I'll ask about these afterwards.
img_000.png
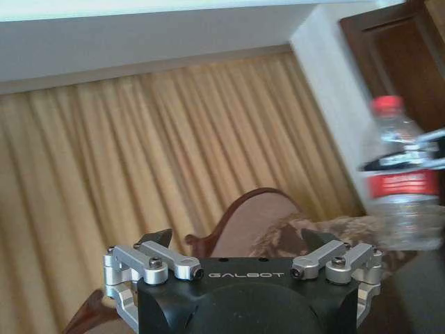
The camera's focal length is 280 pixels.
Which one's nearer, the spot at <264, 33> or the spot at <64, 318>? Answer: spot at <64, 318>
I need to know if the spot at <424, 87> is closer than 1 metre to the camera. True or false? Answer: false
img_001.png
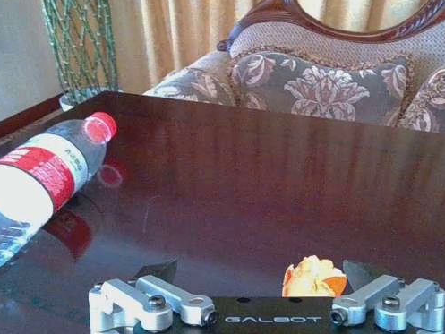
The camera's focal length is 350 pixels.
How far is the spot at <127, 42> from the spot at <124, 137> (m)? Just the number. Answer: 2.2
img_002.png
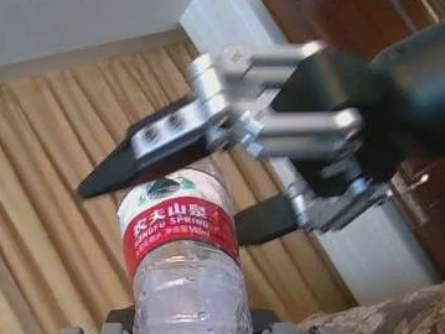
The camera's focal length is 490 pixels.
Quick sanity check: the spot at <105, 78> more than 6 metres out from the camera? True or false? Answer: false
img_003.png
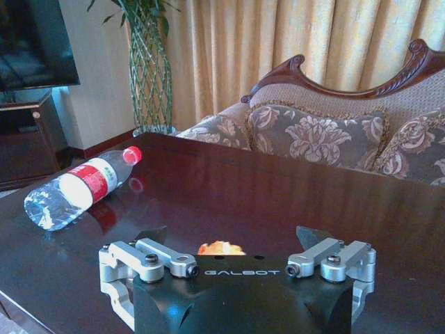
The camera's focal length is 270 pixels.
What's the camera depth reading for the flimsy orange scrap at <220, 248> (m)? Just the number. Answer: 0.3
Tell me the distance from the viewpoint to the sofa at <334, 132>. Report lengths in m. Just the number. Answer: 1.4
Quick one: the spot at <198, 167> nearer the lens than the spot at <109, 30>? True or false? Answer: true
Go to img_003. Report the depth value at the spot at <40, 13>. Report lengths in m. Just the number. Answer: 1.8
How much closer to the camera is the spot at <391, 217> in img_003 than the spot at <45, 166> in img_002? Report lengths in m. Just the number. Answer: 2.0
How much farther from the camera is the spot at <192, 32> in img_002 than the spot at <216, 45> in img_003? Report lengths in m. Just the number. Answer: 0.4
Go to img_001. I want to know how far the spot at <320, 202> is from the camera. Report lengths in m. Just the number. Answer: 0.3
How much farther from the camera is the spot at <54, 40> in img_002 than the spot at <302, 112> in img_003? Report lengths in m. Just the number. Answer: 0.8
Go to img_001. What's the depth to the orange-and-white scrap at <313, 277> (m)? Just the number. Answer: 0.2
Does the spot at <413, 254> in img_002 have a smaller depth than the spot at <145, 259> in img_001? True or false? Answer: false
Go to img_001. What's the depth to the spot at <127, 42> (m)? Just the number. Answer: 2.5
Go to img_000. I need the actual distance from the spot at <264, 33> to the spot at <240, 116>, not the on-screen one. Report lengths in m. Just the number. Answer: 0.7
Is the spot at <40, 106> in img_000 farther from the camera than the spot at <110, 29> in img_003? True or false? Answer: false
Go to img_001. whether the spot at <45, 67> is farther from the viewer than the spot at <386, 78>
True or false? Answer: true
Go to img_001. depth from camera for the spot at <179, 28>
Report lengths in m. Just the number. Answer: 2.3
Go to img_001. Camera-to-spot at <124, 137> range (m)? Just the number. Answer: 0.5
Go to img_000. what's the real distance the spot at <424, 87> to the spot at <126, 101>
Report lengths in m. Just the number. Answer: 2.3
